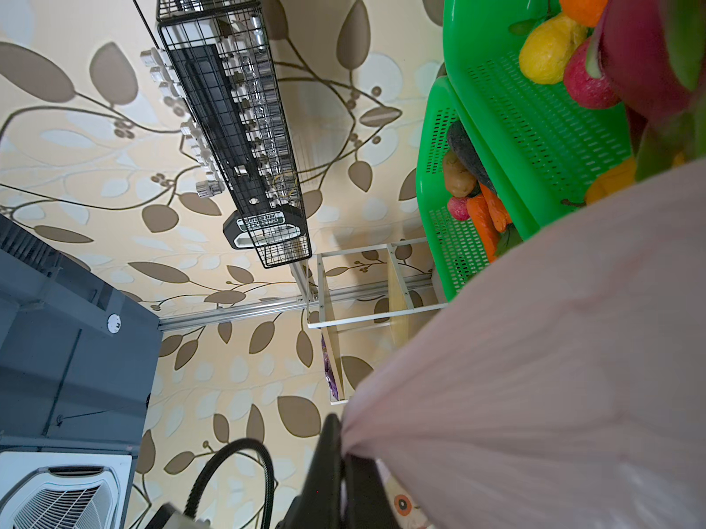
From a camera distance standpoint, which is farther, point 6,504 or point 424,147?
point 6,504

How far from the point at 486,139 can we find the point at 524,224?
9.9 centimetres

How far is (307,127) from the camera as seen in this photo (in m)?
0.519

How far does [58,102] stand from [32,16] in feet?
0.362

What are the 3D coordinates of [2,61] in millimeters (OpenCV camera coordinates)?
(-460, -249, 368)

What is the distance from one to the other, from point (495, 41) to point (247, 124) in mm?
310

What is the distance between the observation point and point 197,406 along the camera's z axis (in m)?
0.887

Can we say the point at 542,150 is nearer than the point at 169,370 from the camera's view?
Yes

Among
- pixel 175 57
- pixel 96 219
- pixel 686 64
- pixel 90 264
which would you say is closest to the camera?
pixel 686 64

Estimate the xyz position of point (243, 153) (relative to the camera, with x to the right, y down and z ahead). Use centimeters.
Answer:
(-13.3, -12.7, 35.2)

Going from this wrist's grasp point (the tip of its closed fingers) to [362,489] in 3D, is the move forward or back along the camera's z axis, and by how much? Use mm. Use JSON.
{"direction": "back", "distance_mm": 31}

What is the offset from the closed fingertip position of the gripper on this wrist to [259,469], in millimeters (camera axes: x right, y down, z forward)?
(-250, 469, 709)

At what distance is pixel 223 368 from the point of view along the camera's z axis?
0.938m

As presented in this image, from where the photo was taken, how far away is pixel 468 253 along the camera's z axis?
0.546m

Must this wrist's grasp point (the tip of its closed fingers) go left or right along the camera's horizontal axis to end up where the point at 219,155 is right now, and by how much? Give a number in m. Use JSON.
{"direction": "left", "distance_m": 0.155}

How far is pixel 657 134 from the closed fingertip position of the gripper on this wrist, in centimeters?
21.4

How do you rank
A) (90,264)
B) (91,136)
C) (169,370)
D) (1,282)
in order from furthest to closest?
(1,282)
(169,370)
(90,264)
(91,136)

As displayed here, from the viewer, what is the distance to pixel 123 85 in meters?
0.415

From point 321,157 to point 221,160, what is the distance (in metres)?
0.256

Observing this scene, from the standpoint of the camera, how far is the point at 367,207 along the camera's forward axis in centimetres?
70.5

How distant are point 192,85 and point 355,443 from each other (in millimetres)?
325

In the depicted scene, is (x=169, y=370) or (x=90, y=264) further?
(x=169, y=370)

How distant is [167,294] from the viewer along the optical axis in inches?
34.87

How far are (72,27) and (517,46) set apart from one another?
54.9 centimetres

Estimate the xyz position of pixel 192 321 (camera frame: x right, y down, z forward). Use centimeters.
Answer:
(-55.5, 18.3, 100.7)

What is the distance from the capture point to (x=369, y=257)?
892mm

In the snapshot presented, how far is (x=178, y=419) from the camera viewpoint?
872mm
